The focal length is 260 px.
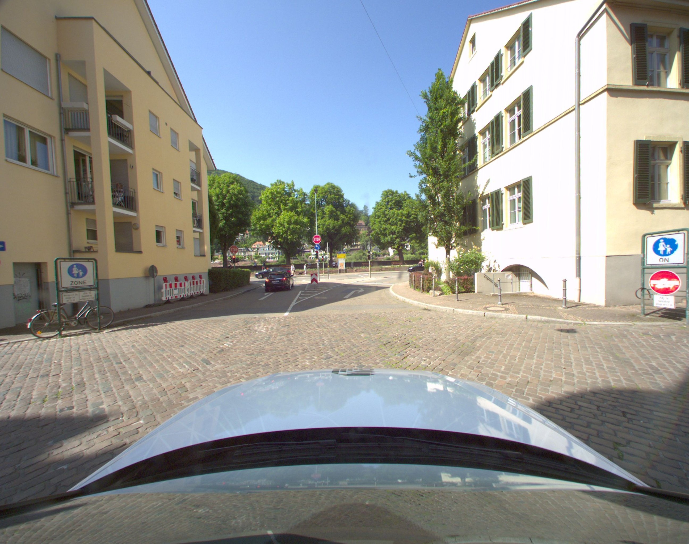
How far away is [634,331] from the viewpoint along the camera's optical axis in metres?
5.60

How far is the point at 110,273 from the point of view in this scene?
33.1ft

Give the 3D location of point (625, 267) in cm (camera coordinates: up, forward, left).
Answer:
(10, 784, -839)

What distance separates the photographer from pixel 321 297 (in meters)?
13.9

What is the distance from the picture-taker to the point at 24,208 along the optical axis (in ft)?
27.7

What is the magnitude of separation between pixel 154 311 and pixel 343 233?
115ft

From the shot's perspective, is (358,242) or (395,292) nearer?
(395,292)

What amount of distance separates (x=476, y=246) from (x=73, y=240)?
59.8 ft

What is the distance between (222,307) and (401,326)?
8.58 m

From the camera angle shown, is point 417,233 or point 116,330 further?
point 417,233

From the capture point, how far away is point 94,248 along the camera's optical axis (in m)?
10.7

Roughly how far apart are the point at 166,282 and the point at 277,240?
34.4m

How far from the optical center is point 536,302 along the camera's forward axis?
28.2 feet

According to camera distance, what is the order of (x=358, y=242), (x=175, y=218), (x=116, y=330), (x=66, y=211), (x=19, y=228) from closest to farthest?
(x=116, y=330)
(x=19, y=228)
(x=66, y=211)
(x=175, y=218)
(x=358, y=242)

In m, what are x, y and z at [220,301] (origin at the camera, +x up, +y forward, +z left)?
(-1.69, 14.38, 7.20)

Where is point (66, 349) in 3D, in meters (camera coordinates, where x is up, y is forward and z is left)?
(-1.71, 5.62, 6.17)

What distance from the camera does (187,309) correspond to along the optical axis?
1176 centimetres

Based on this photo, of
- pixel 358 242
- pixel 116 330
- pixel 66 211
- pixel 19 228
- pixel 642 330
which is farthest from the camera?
pixel 358 242

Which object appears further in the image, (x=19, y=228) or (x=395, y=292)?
(x=395, y=292)

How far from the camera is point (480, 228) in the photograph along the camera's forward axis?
13.9m

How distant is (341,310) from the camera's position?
9.53 metres

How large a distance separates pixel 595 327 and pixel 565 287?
1.90m

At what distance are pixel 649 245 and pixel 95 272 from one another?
605 inches
